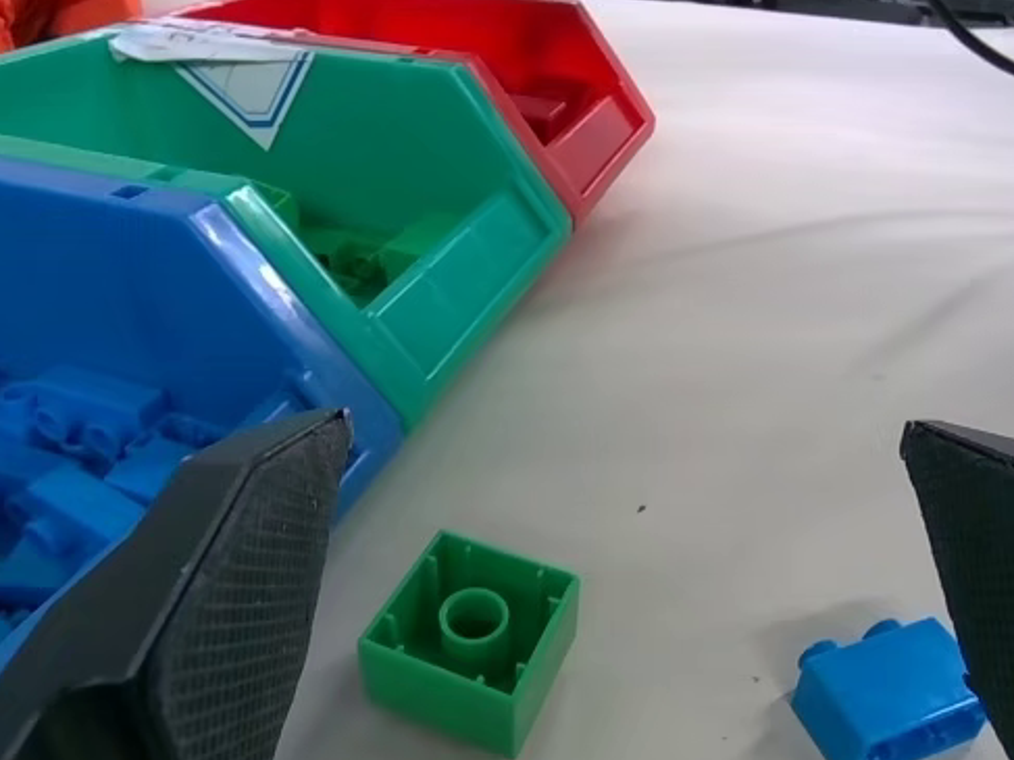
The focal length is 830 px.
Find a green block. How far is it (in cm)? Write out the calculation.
Position in the image: (467, 646)
Opposite edges: (428, 726), (505, 553)
Apparent size = sqrt((505 - 428)**2 + (726 - 553)**2) = 189 px
True size ~ 3.6 cm
Distance from the camera = focal length * true size / apparent size = 830 * 3.6 / 189 = 15.8 cm
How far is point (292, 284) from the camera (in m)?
0.175
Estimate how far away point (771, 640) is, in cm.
18.0
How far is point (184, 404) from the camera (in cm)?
19.1
